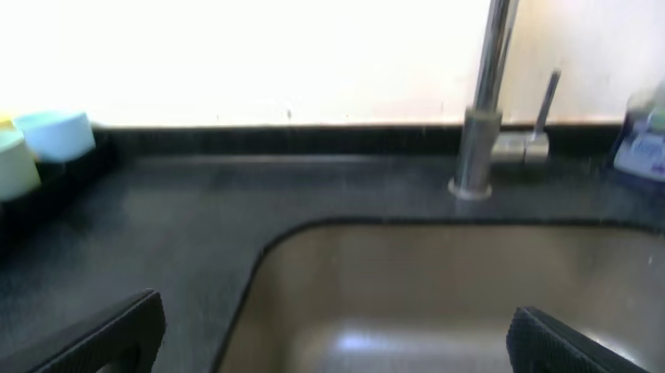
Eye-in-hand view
Check whether the distance from the camera to the point at <194, 108> exceeds 40cm.
Answer: Yep
Tell me if the cups located at <37, 140> is nearer to the camera than 80cm.
Answer: Yep
